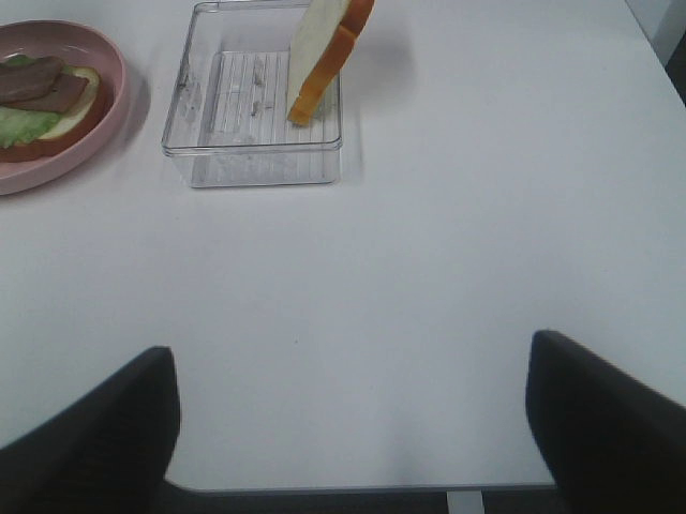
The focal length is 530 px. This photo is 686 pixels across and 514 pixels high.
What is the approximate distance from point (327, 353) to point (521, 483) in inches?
5.29

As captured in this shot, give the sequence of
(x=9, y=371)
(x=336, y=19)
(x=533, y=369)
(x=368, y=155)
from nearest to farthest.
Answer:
1. (x=533, y=369)
2. (x=9, y=371)
3. (x=336, y=19)
4. (x=368, y=155)

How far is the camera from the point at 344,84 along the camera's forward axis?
0.50m

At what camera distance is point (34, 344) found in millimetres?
359

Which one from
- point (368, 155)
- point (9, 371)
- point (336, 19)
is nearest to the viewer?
point (9, 371)

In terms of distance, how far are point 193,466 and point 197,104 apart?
29.6 cm

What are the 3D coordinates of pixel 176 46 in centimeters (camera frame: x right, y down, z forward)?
(-16.5, -19.0, 53.7)

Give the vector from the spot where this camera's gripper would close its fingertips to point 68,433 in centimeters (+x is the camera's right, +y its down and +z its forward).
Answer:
(-4.2, -0.1, -3.7)

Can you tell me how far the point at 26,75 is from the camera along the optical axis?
0.46 metres

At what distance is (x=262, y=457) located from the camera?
31.4 cm

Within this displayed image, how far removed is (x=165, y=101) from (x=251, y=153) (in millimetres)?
156

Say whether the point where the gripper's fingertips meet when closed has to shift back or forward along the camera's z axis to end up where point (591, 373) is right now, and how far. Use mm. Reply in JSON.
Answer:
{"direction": "back", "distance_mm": 24}

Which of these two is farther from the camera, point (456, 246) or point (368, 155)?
point (368, 155)

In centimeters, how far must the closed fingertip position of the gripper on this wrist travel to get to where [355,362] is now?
23.0

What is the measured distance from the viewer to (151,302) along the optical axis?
0.37m

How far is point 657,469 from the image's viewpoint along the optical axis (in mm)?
75

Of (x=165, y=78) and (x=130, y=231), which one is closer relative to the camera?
(x=130, y=231)

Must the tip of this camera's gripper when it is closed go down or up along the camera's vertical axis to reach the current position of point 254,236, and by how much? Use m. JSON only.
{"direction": "up", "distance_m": 0.033}

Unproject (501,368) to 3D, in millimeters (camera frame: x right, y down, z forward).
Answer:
(100, 83, 340)

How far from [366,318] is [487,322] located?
0.08m

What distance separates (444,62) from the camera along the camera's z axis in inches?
20.18

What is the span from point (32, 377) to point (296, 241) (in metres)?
0.19

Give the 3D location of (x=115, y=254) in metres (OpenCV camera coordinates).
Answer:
(-0.168, 0.012, 0.398)

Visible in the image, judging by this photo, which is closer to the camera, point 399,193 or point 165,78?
point 399,193

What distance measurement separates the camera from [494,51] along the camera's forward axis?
0.52 metres

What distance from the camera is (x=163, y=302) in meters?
0.37

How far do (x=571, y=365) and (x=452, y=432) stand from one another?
0.784 ft
